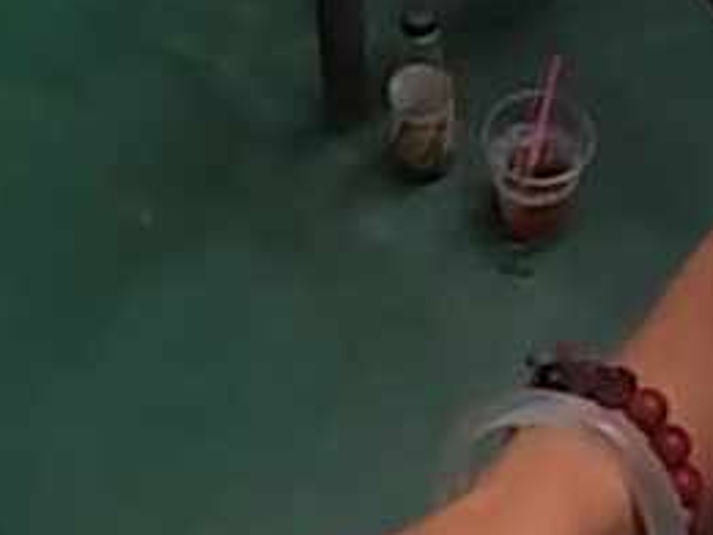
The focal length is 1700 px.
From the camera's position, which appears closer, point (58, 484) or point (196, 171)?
point (58, 484)

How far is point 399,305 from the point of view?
1.466m

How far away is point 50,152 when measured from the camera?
1626mm

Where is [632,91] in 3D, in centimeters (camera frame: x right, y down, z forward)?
(24.1, -15.4, 148.5)

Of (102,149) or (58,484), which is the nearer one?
(58,484)

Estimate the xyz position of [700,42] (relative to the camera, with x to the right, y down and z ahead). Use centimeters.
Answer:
(30.6, -20.0, 151.0)

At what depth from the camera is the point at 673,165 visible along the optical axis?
1.487m

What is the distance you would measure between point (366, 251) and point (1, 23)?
0.436 m

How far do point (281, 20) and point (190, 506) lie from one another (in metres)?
0.492

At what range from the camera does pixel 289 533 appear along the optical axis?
1377 mm

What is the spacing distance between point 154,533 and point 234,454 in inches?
3.68

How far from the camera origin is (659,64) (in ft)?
4.912

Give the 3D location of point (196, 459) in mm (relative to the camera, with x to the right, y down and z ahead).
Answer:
(-132, 158, 1401)

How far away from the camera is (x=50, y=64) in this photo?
1.627 meters

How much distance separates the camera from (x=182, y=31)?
5.287 ft

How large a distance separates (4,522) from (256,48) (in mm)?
524

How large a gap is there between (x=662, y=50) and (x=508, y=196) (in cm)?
19.7

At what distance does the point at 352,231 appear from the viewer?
148.5cm

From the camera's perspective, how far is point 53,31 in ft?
5.340

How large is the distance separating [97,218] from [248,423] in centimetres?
31.0
